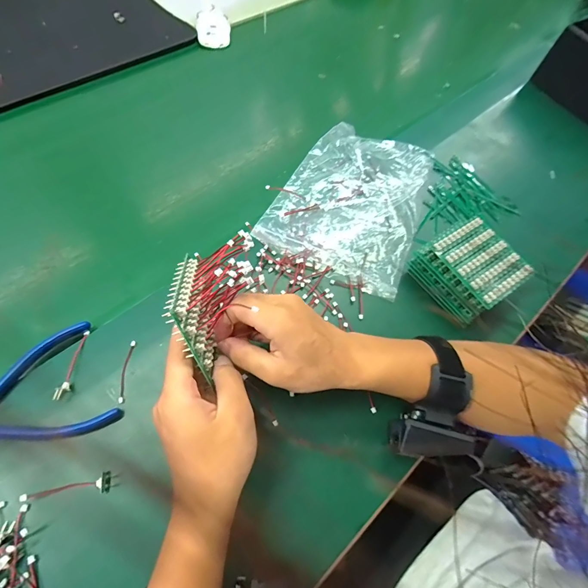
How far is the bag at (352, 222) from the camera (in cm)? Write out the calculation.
Edge pixels: (254, 225), (403, 273)
Physical span ≈ 19.9 cm
Span in pixels = √((403 − 254)² + (273 − 225)²) = 157 px
Focal length ≈ 340 px
Distance = focal length × physical span / span in pixels = 340 × 19.9 / 157 = 43.1 cm
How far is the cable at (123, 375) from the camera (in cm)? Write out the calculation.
Edge pixels: (132, 340), (119, 404)
Physical span ≈ 6.1 cm
Span in pixels = √((132 − 119)² + (404 − 340)²) = 65 px
Distance = focal length × physical span / span in pixels = 340 × 6.1 / 65 = 31.9 cm
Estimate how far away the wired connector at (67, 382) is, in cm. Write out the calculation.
Edge pixels: (89, 331), (54, 400)
Physical span ≈ 7.2 cm
Span in pixels = √((89 − 54)² + (400 − 331)²) = 77 px
Distance = focal length × physical span / span in pixels = 340 × 7.2 / 77 = 31.8 cm
